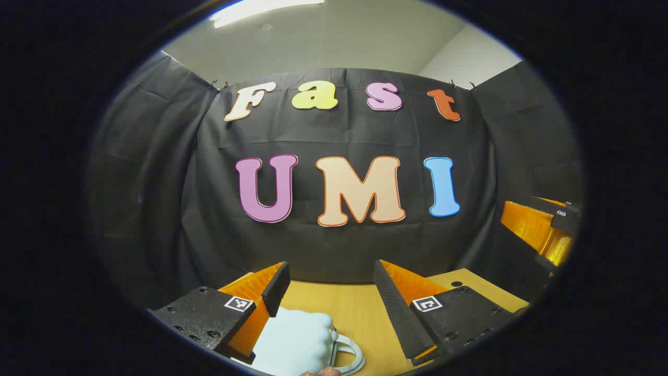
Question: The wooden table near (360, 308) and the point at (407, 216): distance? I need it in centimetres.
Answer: 43.1 cm.

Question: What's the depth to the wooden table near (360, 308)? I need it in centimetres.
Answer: 42.8 cm.

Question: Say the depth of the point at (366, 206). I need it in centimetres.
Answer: 61.7 cm.

